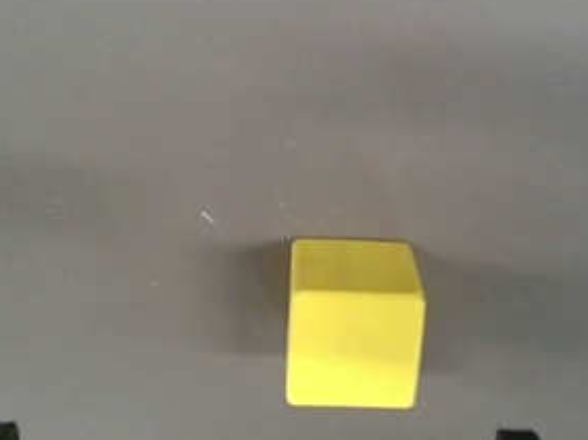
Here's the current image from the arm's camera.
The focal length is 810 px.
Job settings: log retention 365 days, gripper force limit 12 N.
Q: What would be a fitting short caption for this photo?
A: Yellow block on a grey surface
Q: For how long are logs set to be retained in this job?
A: Logs are set to be retained for 365 days.
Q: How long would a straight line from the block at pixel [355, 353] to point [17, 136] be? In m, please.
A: ~0.158 m
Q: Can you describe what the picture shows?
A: A single yellow block with rounded edges sits on a plain grey surface, with small dark shapes at the bottom edges of the view.
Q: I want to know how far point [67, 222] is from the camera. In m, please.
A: ~0.338 m
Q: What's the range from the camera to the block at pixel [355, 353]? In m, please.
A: ~0.304 m
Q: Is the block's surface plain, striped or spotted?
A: Plain
